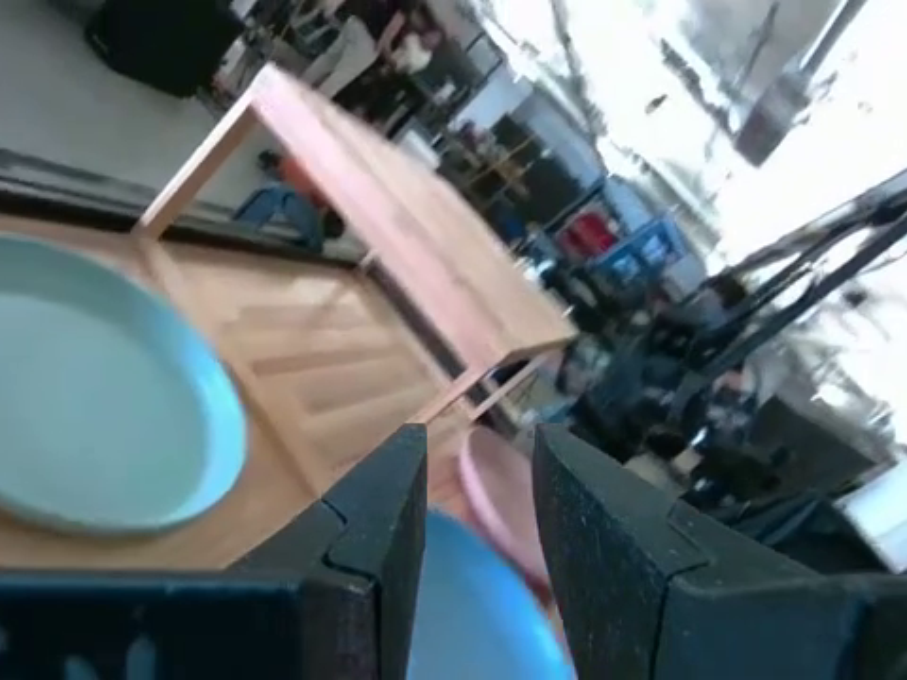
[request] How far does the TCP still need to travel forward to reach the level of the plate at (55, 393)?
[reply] 18.3 cm
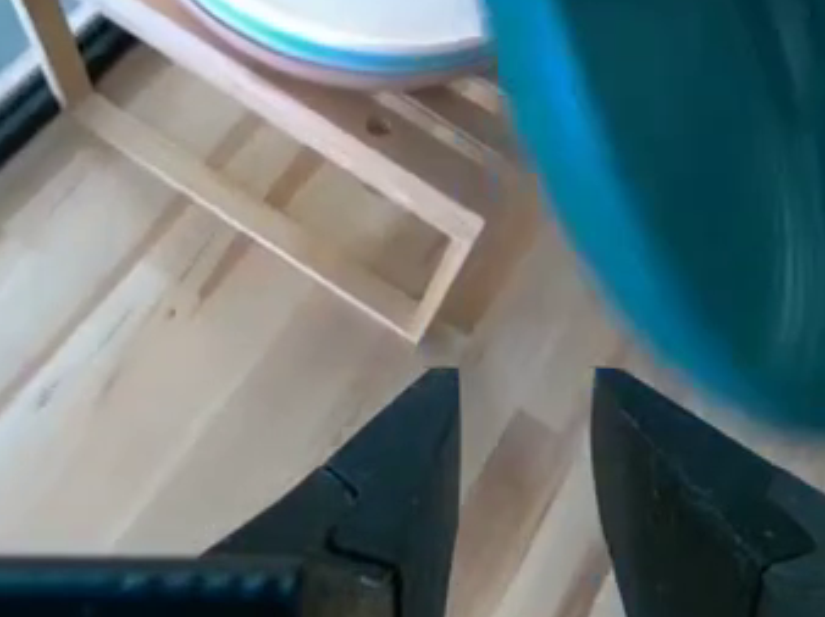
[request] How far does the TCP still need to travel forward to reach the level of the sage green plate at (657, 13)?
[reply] 14.9 cm
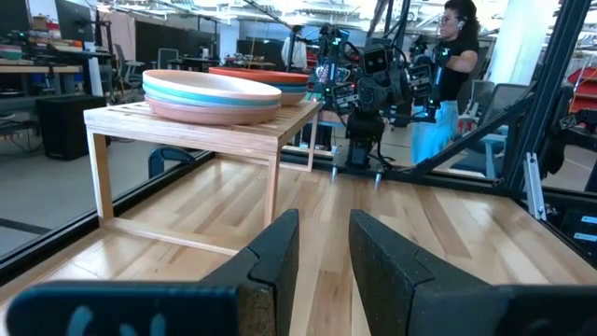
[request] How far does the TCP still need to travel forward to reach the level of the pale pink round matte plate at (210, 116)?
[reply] 25.9 cm
